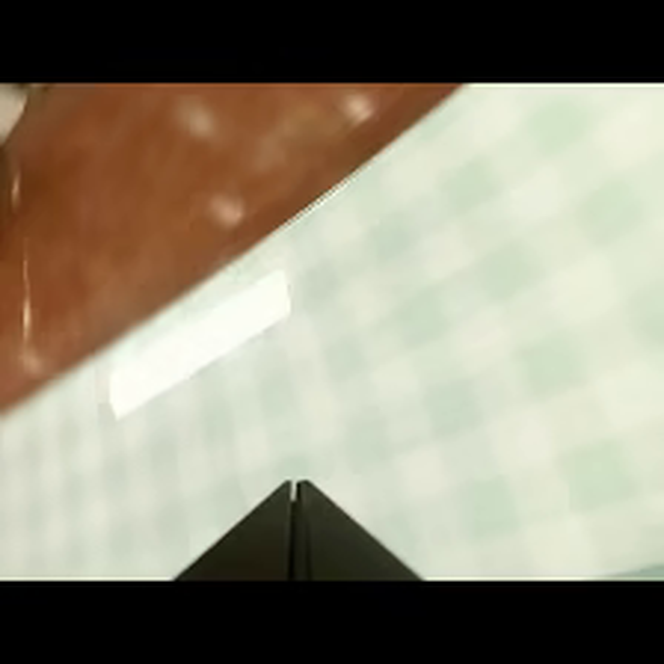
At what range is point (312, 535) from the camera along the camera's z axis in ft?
0.512

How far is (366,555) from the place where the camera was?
142mm
